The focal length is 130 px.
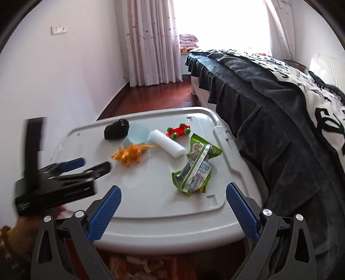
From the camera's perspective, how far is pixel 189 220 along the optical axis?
0.215m

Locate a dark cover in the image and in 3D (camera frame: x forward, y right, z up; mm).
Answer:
(269, 103), at (231, 221, 106)

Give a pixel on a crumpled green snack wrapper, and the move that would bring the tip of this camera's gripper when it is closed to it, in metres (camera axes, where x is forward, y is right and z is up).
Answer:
[197,167], offset (0.127, 0.046, 0.003)

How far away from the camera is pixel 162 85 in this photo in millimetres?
1820

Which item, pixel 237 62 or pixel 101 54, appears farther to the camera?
pixel 101 54

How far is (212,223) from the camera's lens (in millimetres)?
204

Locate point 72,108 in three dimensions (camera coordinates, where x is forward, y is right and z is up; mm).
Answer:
(711, -727, 299)

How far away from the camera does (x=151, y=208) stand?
9.32 inches

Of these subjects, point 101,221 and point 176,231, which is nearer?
point 101,221

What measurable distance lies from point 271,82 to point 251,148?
0.178m

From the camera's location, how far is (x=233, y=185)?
0.098 metres

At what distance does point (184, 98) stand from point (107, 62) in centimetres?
103.3

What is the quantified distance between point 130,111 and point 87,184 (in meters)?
1.316

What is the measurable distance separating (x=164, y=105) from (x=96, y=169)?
126.0 cm

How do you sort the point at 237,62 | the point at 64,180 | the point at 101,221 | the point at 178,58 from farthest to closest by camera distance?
1. the point at 178,58
2. the point at 237,62
3. the point at 64,180
4. the point at 101,221

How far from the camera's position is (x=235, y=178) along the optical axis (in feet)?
0.872

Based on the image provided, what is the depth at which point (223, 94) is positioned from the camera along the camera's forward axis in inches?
17.27

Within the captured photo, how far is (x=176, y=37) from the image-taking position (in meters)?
1.365

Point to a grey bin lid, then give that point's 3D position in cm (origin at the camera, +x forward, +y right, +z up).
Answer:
[151, 202], at (24.7, -4.3, -10.4)

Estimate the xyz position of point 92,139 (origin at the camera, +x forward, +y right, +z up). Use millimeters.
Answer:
(411, -288, 35)

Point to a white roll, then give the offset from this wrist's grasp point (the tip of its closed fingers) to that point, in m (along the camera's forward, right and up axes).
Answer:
[167,143], offset (0.212, -0.017, 0.053)
